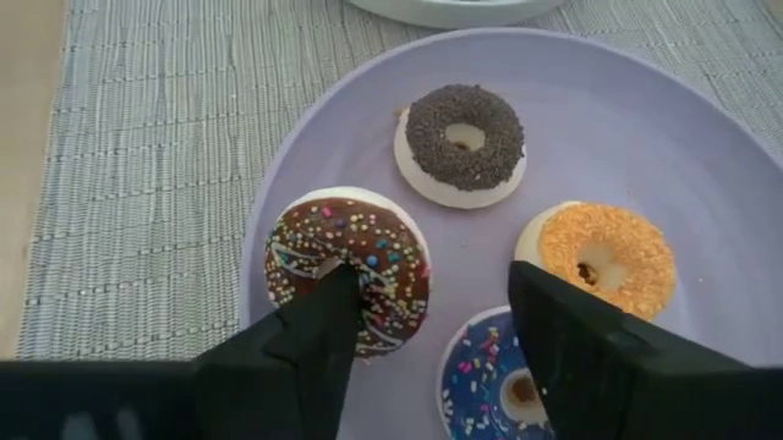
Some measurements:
Tell me how the hand must move, in its own frame, to be at the blue donut seen at (482, 356). Reply in plain English. Answer: 1.6 cm to the right, 2.0 cm down and 0.4 cm back to reach the blue donut seen at (482, 356).
fingers to the lilac plate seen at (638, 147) how far
Tell me briefly. Answer: It measures 12.3 cm.
the depth at the sprinkled donut seen at (344, 225)? Tell me briefly. Answer: Roughly 9.4 cm from the viewpoint.
My fingers vs the sprinkled donut seen at (344, 225): how far apart, left to right? Tell me briefly. Answer: Roughly 2.1 cm to the left.
What's the image-vertical offset of the sprinkled donut seen at (344, 225) from the gripper's line in the wrist camera? Tell me briefly. Answer: Looks like 2.2 cm up.
